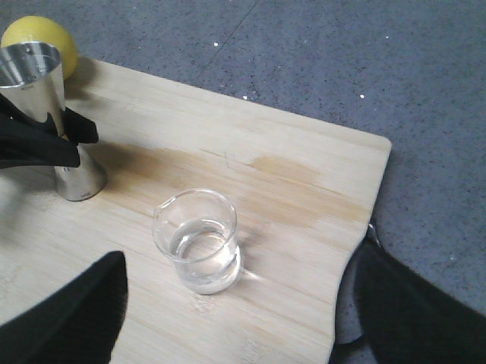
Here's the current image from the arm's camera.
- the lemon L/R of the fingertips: left
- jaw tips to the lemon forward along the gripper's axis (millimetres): 271
